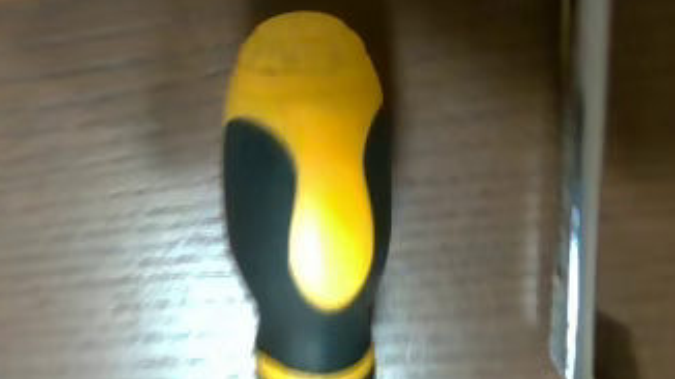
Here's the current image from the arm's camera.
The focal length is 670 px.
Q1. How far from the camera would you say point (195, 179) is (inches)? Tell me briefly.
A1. Measured from the camera, point (195, 179) is 5 in away.

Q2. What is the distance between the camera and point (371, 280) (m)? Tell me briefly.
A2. Point (371, 280) sits 0.12 m from the camera.

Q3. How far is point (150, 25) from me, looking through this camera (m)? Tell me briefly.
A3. Seen from the camera, point (150, 25) lies at a depth of 0.13 m.

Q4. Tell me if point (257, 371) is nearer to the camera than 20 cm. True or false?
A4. true

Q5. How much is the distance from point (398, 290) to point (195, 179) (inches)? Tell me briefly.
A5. The 3D distance between point (398, 290) and point (195, 179) comes to 2 in.

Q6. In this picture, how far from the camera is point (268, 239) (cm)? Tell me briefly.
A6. Relative to the camera, point (268, 239) sits at a depth of 11 cm.

